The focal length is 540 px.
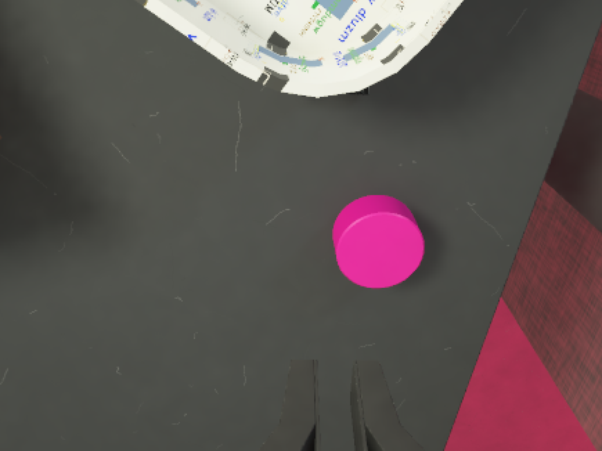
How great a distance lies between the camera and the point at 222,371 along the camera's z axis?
1.239ft

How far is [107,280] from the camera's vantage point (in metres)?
0.34

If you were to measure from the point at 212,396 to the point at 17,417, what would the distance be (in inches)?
5.39

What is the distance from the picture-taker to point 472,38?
0.27 m

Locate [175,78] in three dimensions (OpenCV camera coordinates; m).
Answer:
(-0.066, -0.078, 0.278)

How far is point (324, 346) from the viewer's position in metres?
0.37

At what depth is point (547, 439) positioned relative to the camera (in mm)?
1348

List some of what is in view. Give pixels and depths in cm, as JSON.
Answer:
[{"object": "cylinder", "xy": [377, 241], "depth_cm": 30.4}]

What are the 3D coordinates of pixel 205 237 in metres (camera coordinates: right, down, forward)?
(-0.057, 0.007, 0.326)

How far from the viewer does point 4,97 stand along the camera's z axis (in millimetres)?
280

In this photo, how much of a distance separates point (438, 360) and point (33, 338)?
27.1 cm

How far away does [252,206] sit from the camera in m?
0.32

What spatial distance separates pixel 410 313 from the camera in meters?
0.36
